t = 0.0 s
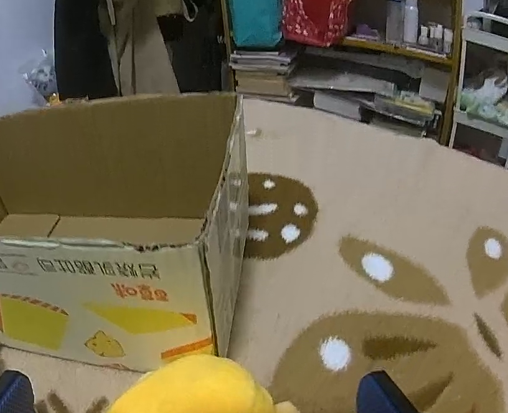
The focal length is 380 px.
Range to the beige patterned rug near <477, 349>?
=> The camera is 0.209 m from the beige patterned rug near <477, 349>.
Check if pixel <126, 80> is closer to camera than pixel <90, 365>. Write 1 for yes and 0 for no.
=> 0
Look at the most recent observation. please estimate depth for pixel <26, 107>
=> 1.140 m.
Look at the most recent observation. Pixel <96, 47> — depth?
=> Close to 1.036 m.
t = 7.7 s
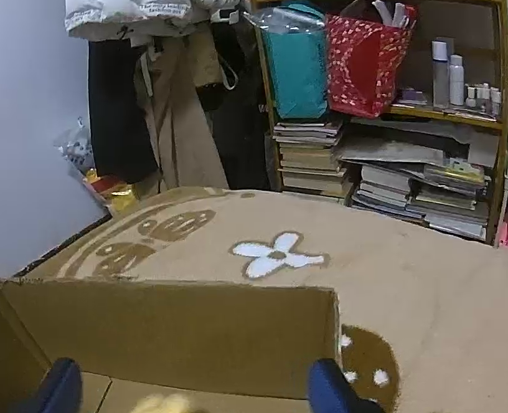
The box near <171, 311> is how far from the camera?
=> 0.214 m.
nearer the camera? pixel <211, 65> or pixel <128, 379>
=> The nearer one is pixel <128, 379>.
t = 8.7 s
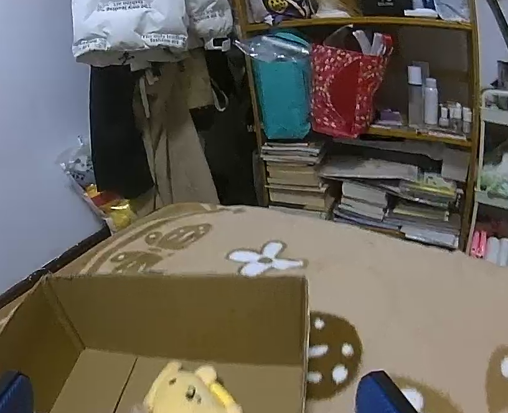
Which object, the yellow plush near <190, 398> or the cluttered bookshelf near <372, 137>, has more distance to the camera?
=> That would be the cluttered bookshelf.
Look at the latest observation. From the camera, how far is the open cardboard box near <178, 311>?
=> 0.315 m, roughly.
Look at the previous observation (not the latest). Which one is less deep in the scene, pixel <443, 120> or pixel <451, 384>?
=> Pixel <451, 384>.
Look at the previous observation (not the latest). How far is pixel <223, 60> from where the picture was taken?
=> Maybe 1.150 m.
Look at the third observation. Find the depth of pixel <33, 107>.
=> Close to 1.122 m.
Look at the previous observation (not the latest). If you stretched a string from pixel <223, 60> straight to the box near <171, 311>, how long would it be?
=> Approximately 1.074 m.
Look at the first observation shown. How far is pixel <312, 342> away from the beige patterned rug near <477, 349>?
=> I'd say 0.114 m.
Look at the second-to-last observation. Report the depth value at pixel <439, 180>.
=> Around 0.981 m.
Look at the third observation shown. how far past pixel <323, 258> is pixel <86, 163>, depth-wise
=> My estimate is 0.698 m.
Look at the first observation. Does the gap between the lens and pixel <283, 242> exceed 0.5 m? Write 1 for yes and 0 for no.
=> 0
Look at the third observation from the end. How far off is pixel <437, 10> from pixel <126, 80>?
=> They're about 1.017 m apart.
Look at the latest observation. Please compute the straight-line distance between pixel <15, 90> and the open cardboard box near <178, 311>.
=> Roughly 1.138 m.
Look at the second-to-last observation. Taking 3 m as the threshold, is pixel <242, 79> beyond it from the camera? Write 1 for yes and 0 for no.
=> 0
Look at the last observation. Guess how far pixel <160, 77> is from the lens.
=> The depth is 1.115 m.
